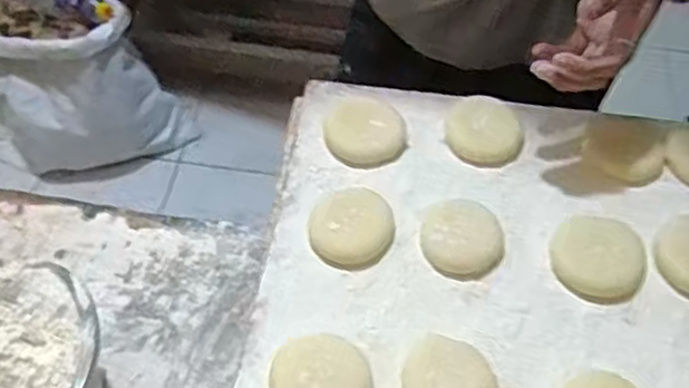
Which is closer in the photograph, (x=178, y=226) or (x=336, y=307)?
(x=336, y=307)

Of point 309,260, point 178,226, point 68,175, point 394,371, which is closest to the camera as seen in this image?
point 394,371

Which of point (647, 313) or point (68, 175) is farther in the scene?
point (68, 175)

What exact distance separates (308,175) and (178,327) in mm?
170

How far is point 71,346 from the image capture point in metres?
0.505

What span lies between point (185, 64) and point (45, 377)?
1.296 meters

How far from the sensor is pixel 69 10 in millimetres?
1470

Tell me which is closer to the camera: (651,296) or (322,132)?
(651,296)

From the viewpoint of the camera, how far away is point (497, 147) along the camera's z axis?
597mm

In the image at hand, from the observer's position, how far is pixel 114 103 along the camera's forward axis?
1.512 metres

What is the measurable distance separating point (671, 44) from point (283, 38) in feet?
3.189

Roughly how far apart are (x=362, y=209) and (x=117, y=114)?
3.657ft

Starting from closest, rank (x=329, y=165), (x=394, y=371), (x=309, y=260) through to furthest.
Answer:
1. (x=394, y=371)
2. (x=309, y=260)
3. (x=329, y=165)

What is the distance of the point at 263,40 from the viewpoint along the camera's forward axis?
1698 millimetres

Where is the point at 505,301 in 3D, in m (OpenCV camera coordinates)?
(0.118, 0.079, 0.522)

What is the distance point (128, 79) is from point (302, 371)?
118.3 cm

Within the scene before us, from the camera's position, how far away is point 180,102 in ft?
5.376

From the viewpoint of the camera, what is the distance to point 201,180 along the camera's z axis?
1.668 meters

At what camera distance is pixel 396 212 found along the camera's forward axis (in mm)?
574

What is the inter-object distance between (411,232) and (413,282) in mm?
47

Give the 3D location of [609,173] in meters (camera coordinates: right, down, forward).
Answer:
(0.216, -0.017, 0.582)

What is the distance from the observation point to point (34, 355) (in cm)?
51.1

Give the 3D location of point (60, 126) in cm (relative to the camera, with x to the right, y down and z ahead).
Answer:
(-60.0, -14.3, 150.9)
